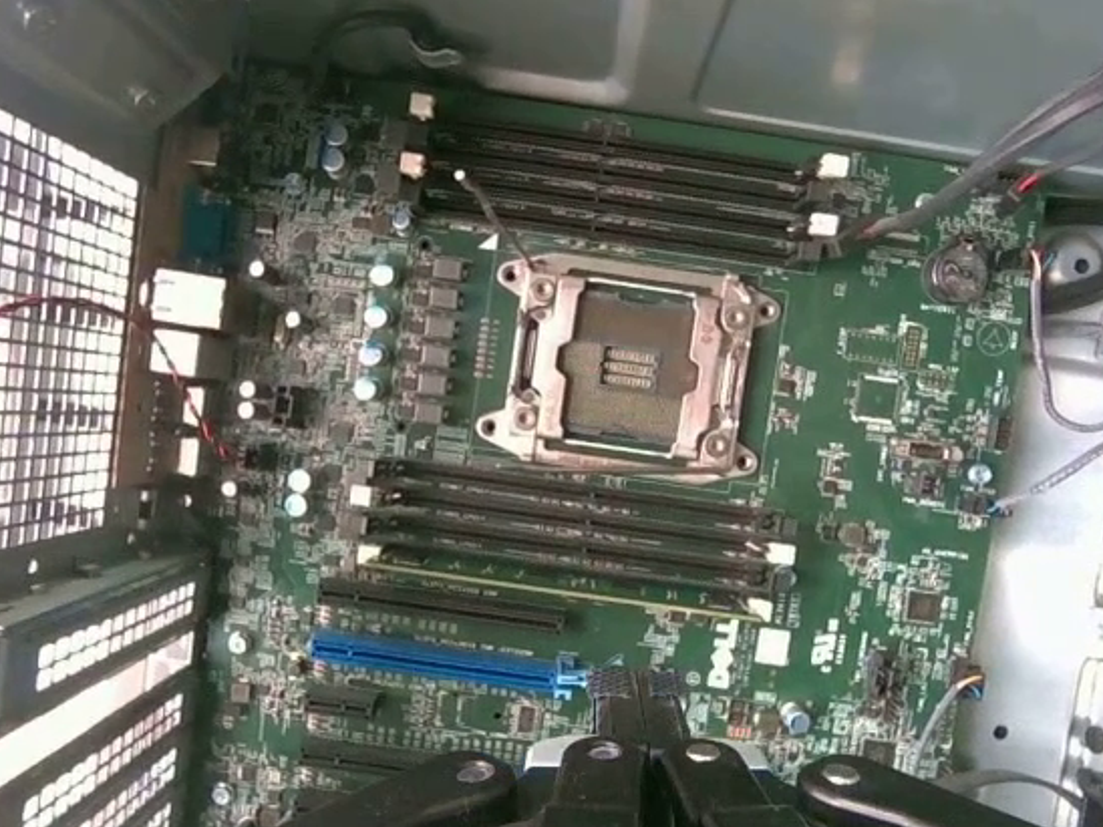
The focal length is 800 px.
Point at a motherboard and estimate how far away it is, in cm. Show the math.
Location: (582, 407)
Opposite edges: (234, 456), (987, 546)
Apparent size = sqrt((987 - 234)^2 + (546 - 456)^2) = 758 px
Real size: about 27.8 cm
Distance = focal length * real size / apparent size = 800 * 27.8 / 758 = 29.3 cm
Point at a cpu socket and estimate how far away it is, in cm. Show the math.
Location: (628, 367)
Opposite edges: (514, 354), (746, 383)
Apparent size = sqrt((746 - 514)^2 + (383 - 354)^2) = 234 px
Real size: about 8.5 cm
Distance = focal length * real size / apparent size = 800 * 8.5 / 234 = 29.1 cm
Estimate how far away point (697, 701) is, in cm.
30.0
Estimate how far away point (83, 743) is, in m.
0.23
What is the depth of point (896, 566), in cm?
29.7
